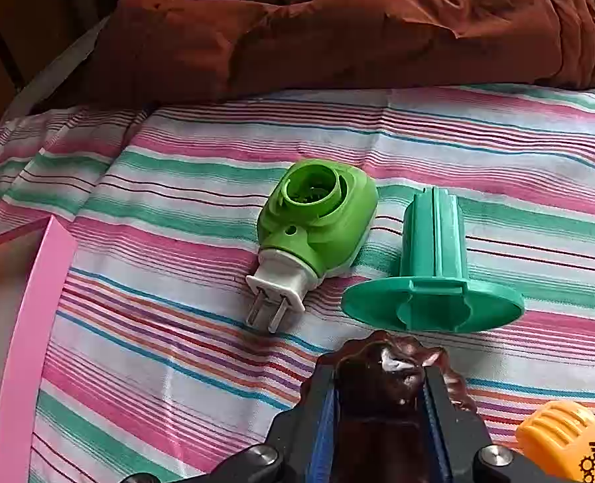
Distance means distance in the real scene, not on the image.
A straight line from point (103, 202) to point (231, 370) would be 0.173 metres long.
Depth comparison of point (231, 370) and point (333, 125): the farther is point (333, 125).
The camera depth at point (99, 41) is 0.307 metres.
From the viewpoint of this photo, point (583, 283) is 0.164 metres away.
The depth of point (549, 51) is 0.249 metres.
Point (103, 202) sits 0.276 metres from the camera.
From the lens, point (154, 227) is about 0.250 metres away.
